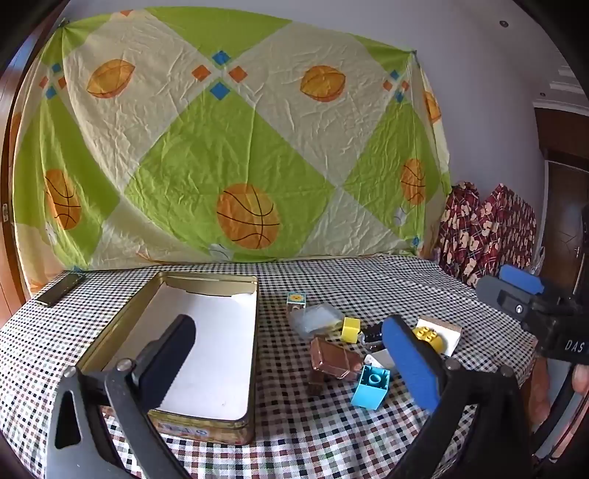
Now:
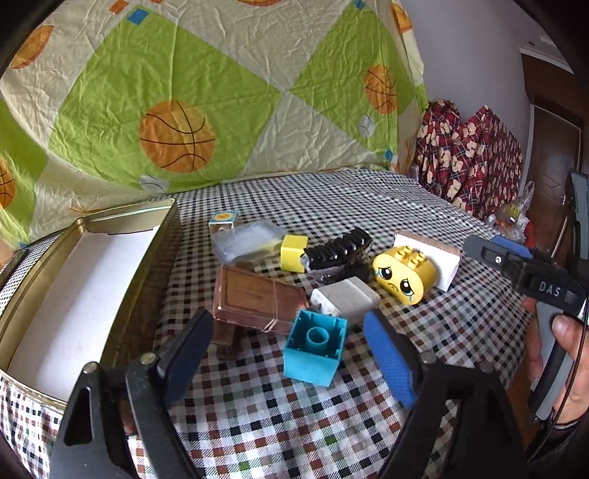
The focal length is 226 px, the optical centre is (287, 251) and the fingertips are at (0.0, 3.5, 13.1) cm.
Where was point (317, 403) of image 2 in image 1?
[369, 419]
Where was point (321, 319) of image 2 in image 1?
[376, 370]
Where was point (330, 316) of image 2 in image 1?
[380, 368]
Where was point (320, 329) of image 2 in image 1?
[376, 375]
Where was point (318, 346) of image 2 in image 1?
[375, 383]
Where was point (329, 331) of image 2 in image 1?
[380, 376]
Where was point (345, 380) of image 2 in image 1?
[384, 407]
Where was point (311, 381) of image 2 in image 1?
[366, 406]
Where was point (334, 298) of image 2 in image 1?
[379, 359]
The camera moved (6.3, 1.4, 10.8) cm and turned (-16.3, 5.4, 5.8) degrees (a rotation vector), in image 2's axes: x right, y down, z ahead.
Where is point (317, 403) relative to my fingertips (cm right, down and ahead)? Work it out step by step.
In image 1: (369, 419)
Lens distortion: too large to triangulate
Depth by eye ≈ 12.1 cm
Right of the camera ≈ 1.9 cm
Down from the camera ≈ 9.8 cm
From the fingertips = (right, down, depth) - fingertips = (1.9, 9.8, 12.1) - (0.0, 3.5, 13.1) = (1.9, 6.3, -1.0) cm
Between the fingers? no
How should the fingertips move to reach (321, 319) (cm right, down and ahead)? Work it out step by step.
In image 1: (376, 370)
Lens distortion: too large to triangulate
Depth by eye ≈ 13.4 cm
Right of the camera ≈ 2.1 cm
Down from the camera ≈ 4.2 cm
From the fingertips = (right, down, depth) - fingertips = (2.1, 4.2, 13.4) - (0.0, 3.5, 13.1) = (2.1, 0.7, 0.3) cm
Between the fingers? maybe
